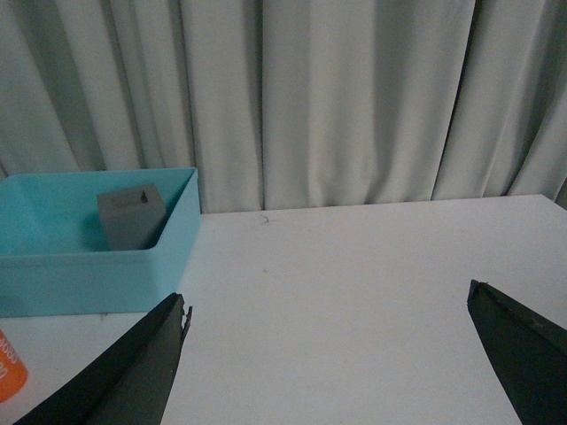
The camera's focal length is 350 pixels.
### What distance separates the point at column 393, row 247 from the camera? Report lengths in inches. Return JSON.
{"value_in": 22.0}

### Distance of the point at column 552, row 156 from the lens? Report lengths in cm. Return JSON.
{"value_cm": 63.2}

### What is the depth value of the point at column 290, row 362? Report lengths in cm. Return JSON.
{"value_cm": 38.6}

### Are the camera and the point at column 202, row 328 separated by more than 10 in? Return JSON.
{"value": true}

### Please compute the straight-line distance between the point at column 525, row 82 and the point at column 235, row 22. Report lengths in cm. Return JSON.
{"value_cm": 46.6}

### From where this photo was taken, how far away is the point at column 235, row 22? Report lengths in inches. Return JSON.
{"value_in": 19.2}

